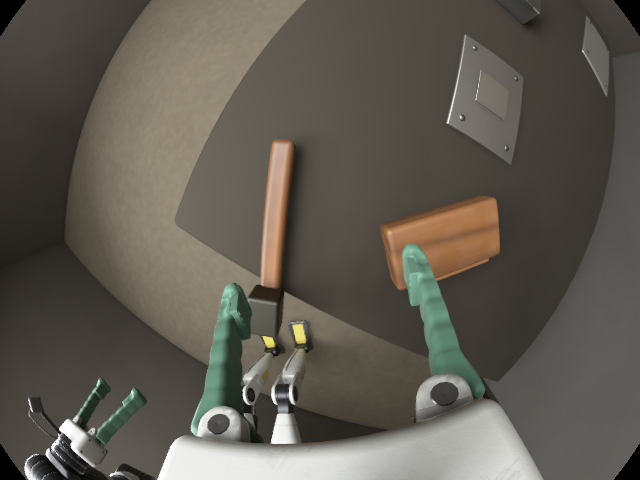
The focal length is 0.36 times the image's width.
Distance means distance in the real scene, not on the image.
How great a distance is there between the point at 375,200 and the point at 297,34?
0.31m

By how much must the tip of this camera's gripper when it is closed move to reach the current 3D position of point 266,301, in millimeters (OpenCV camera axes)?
(-79, 55, 138)

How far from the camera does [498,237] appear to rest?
29.5 centimetres

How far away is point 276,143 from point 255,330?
0.28 meters

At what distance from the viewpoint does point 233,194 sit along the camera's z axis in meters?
0.34

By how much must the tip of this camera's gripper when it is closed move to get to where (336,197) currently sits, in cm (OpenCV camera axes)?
(2.2, -9.7, 16.4)

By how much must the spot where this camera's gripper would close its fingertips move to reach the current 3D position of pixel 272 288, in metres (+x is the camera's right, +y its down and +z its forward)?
(-0.077, 0.043, 0.174)

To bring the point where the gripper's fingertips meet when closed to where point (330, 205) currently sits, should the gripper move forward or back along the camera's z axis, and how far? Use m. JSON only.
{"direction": "forward", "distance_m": 0.168}

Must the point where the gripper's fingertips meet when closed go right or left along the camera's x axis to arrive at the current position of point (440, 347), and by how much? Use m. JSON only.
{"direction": "right", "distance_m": 0.044}

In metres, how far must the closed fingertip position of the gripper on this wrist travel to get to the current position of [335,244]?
0.19

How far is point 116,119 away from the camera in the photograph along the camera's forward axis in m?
0.96

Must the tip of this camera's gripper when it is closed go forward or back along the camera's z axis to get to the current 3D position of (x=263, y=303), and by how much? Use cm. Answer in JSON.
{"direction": "forward", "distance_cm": 13.8}

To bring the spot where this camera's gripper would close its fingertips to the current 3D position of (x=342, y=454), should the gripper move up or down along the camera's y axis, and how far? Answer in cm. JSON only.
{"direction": "down", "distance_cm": 1.7}

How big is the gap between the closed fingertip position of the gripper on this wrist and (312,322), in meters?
1.17

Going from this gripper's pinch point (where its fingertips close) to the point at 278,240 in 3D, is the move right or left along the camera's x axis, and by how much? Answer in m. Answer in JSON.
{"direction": "left", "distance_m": 0.063}

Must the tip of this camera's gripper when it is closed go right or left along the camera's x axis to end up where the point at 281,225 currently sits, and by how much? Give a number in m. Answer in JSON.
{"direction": "left", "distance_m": 0.058}

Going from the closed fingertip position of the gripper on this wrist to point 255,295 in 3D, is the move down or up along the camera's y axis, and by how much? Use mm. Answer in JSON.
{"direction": "down", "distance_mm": 48}

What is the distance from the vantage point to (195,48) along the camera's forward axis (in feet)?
2.82

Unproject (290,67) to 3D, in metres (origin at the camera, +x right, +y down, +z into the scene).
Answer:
(-0.046, -0.271, 0.286)
